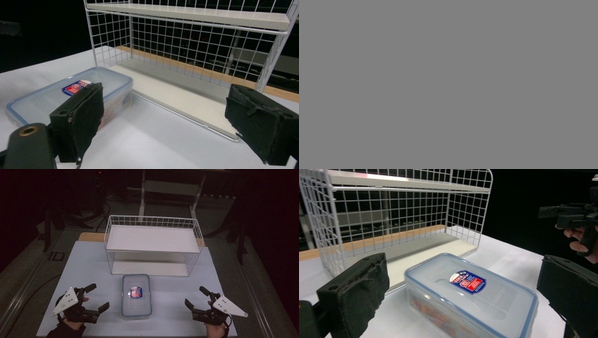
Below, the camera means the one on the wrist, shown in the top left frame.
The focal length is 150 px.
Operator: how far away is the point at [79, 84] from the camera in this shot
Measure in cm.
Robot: Its depth is about 30.6 cm.
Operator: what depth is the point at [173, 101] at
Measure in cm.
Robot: That's 34.9 cm.
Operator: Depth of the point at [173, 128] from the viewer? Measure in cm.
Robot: 29.7 cm.
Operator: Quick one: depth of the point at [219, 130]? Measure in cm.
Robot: Maybe 28.6 cm.
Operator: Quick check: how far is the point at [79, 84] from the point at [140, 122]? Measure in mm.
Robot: Looks like 145 mm.
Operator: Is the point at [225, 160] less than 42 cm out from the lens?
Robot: Yes
